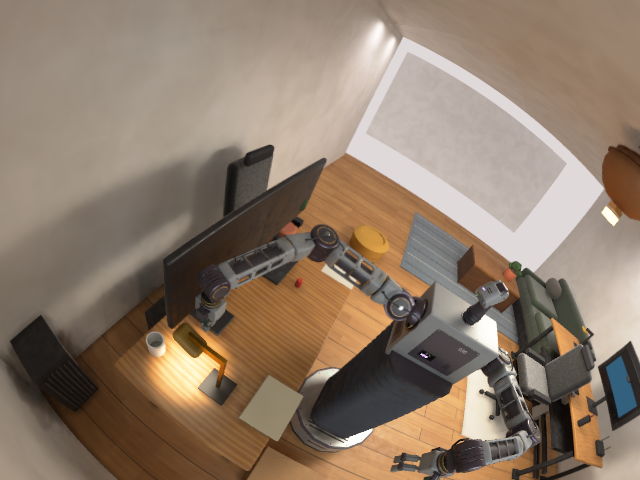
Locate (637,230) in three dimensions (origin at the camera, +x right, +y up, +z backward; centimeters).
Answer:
(493.6, 14.8, -231.9)

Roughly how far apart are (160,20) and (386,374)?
1.683 m

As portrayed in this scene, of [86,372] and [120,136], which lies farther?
[86,372]

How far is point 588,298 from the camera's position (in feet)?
9.767

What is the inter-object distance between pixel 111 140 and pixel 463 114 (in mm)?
7682

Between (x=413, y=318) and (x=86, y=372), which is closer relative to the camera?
(x=413, y=318)

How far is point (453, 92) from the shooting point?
6.092 metres

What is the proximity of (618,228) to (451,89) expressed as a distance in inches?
205.97

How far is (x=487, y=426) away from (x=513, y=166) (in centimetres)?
681.6

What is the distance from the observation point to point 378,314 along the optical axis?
2.708 m

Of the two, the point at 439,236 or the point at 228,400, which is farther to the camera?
the point at 439,236

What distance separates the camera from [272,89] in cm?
187.4

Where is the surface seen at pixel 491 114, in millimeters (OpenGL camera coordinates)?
(4517, 3305, -5923)

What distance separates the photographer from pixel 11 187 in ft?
1.817

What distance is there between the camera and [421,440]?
1.799 metres

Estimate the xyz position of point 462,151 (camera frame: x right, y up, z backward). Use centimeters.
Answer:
(390.3, 242.4, -674.9)

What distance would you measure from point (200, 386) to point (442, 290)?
1.010m

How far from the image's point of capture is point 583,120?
1646 millimetres

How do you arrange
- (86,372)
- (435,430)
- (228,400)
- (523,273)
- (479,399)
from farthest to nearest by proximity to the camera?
(523,273) → (479,399) → (435,430) → (86,372) → (228,400)

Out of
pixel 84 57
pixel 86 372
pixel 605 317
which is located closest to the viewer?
pixel 84 57

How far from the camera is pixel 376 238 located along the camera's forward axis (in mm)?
3330

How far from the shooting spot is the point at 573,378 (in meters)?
1.641

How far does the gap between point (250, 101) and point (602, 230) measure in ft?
18.976
